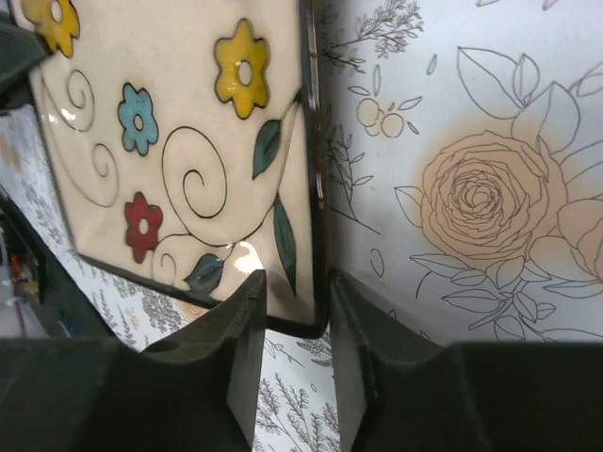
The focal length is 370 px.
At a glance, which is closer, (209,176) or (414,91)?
(414,91)

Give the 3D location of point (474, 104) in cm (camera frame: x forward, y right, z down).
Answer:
(10.8, 5.1, -3.7)

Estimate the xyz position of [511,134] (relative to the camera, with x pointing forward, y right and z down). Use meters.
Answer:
(0.104, 0.059, -0.027)

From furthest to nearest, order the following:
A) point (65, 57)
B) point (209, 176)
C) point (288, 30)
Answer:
point (65, 57) → point (209, 176) → point (288, 30)

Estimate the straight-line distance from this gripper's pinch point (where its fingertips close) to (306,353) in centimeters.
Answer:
4.5

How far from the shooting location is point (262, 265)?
0.544 ft

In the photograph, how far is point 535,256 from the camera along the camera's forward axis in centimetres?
10.6

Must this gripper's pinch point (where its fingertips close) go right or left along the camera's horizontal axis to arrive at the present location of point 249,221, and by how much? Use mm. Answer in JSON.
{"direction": "left", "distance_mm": 22}

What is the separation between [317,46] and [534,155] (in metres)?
0.084

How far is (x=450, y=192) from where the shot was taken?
117 millimetres

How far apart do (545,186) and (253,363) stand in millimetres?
93

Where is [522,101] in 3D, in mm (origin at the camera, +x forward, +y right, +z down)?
(100, 61, -35)

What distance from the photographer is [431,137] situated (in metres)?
0.118

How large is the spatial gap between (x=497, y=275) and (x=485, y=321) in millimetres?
16

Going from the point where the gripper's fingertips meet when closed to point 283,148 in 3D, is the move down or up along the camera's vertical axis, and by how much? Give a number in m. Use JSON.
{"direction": "up", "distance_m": 0.050}

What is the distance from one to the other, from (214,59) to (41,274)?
15.33 inches

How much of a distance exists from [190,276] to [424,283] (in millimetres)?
126

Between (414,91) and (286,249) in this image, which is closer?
(414,91)

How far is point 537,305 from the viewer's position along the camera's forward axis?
10.8 cm

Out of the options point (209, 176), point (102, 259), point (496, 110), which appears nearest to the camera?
point (496, 110)

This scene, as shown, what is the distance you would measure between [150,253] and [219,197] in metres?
0.080

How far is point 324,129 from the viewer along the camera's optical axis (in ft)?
0.455

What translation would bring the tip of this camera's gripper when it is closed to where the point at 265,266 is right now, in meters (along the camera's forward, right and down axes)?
(0.015, -0.015, -0.003)

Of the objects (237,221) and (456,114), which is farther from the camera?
(237,221)

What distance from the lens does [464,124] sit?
0.111 metres

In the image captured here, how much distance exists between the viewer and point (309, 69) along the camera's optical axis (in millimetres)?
126

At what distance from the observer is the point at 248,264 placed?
0.562ft
